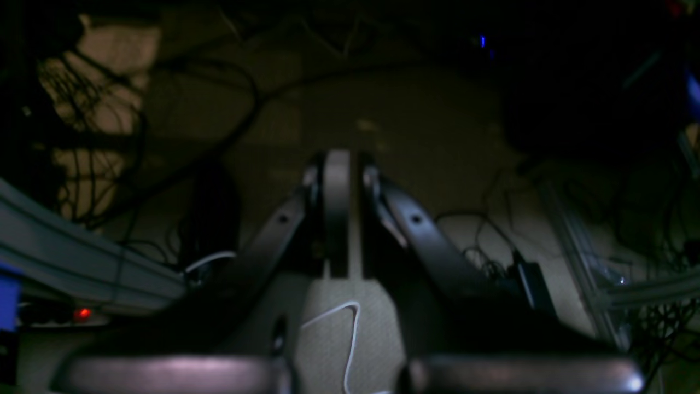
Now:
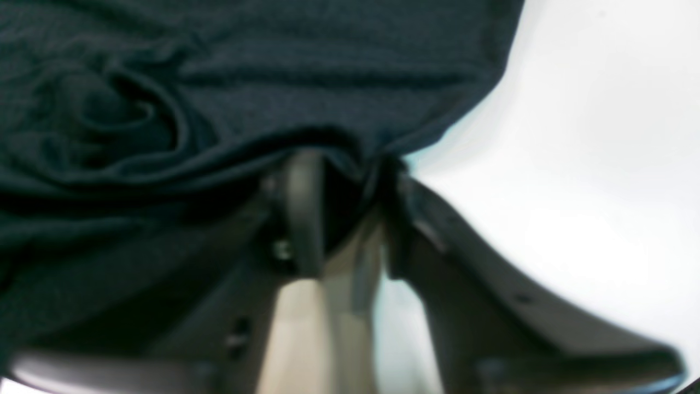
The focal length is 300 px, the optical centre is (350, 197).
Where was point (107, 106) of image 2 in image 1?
out of view
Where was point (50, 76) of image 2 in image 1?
out of view
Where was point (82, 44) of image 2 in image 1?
out of view
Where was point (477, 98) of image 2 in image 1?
out of view
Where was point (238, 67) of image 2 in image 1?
out of view
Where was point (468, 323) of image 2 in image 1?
on the gripper
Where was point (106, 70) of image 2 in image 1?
out of view
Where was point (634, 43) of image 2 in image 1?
out of view
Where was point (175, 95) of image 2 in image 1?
out of view
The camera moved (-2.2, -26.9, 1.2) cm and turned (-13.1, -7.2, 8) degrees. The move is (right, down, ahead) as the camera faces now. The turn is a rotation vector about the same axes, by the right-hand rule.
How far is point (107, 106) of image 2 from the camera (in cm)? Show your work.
Same point in image 1: out of view, so can't triangulate
Depth by eye ≈ 10.6 cm
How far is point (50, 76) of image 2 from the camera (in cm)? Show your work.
Same point in image 1: out of view, so can't triangulate
Depth by eye ≈ 11.0 cm
